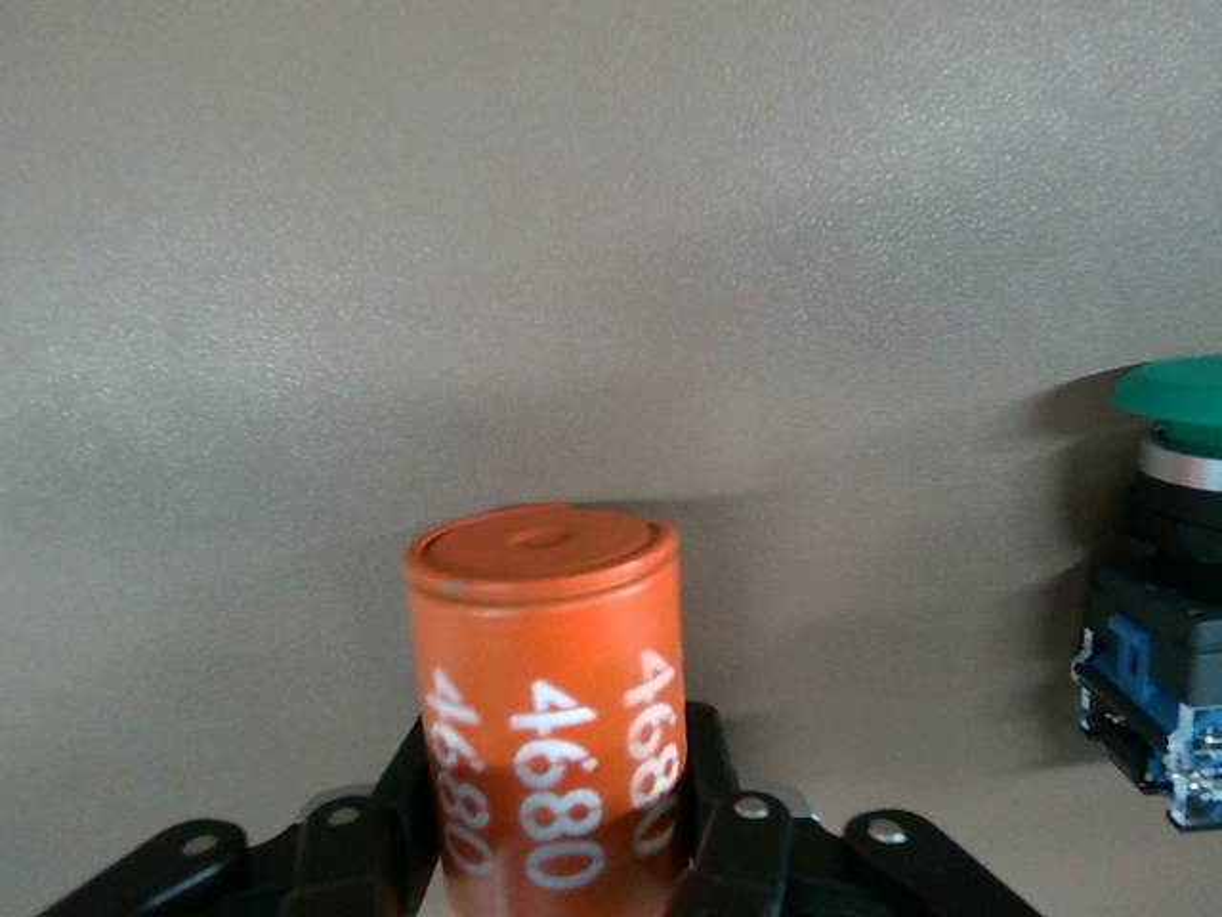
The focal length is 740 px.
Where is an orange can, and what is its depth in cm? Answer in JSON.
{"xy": [545, 606], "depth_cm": 10.9}
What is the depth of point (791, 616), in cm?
14.9
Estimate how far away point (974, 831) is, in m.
0.157
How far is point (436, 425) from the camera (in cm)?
14.3
